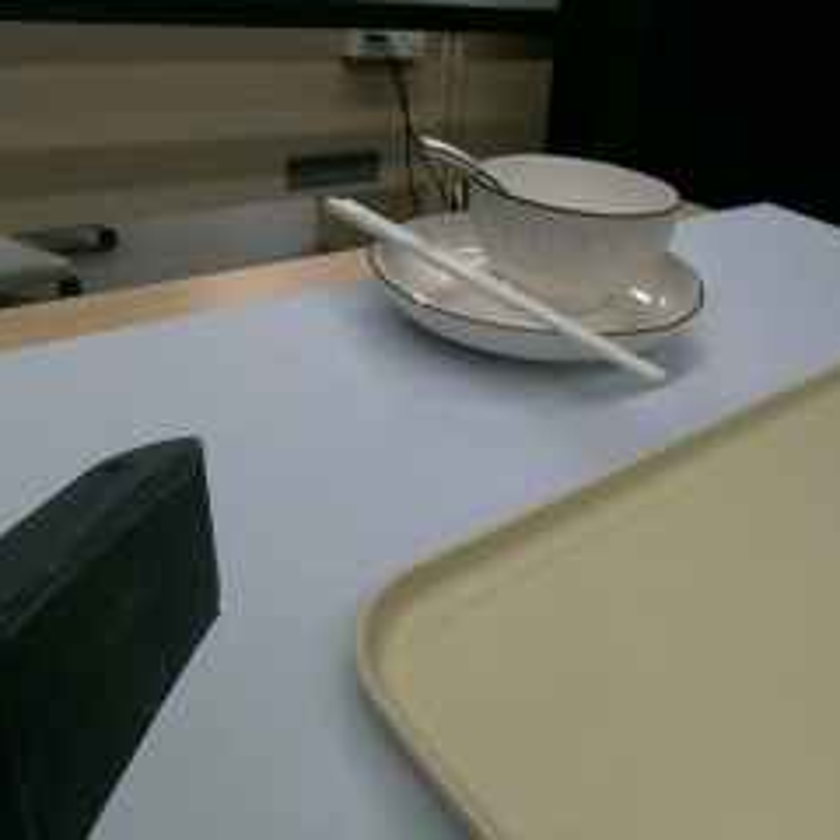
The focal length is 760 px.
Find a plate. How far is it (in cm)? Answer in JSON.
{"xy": [491, 330], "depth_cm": 33.8}
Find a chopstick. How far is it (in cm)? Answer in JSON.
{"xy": [495, 285], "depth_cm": 35.6}
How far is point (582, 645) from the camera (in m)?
0.22
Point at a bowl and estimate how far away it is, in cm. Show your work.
Position in the image: (572, 225)
Endpoints: (469, 208), (662, 256)
Span in pixels = √((662 − 469)² + (256 − 208)²) = 199 px
Physical span ≈ 10.1 cm
Depth = focal length × physical span ÷ span in pixels = 760 × 10.1 ÷ 199 = 38.6 cm
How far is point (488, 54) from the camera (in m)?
1.47
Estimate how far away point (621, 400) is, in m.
0.35
